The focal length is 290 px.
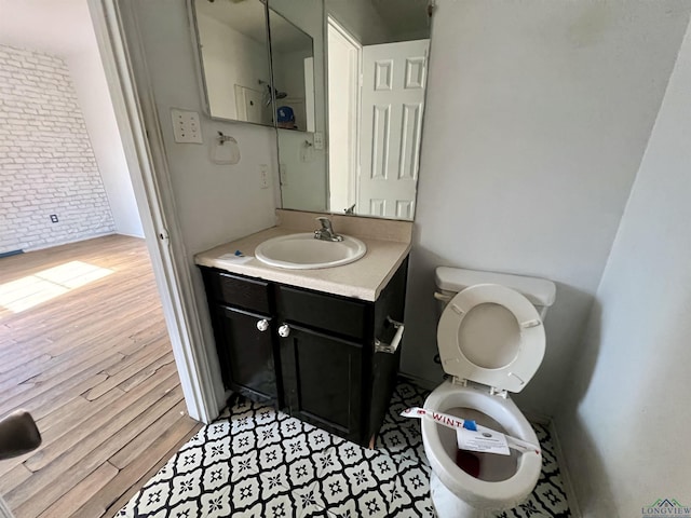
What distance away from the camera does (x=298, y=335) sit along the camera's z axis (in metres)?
1.11

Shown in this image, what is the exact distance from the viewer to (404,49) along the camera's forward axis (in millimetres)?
1175

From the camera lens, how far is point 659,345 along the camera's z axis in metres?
0.78

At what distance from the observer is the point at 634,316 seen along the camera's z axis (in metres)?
0.91

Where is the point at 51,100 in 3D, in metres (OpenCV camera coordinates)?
(-3.75, -2.02, 3.69)

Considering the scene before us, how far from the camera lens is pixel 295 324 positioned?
1.10 metres

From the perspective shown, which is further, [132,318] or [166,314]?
[132,318]

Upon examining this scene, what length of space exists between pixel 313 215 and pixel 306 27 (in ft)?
3.00

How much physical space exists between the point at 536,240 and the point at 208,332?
1.46 metres

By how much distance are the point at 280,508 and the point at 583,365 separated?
132 cm

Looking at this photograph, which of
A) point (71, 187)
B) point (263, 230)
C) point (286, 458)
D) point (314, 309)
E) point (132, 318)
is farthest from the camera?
point (71, 187)

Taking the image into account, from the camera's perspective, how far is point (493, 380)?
1122 millimetres

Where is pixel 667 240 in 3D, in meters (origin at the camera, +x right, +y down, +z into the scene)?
(0.90, -0.05, 0.81)

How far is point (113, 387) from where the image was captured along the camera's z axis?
1.61 meters

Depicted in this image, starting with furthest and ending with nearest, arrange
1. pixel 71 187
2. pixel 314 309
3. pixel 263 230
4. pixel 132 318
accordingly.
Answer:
pixel 71 187, pixel 132 318, pixel 263 230, pixel 314 309

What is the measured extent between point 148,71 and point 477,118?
1.15 meters

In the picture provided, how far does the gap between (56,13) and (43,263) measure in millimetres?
2509

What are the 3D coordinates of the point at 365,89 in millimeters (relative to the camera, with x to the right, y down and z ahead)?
(91, -771, 1312)

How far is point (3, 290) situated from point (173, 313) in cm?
284

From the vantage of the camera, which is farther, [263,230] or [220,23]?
[263,230]

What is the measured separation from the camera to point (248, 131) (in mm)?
1360

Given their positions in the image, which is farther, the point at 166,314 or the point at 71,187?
the point at 71,187

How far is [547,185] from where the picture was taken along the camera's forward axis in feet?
3.62
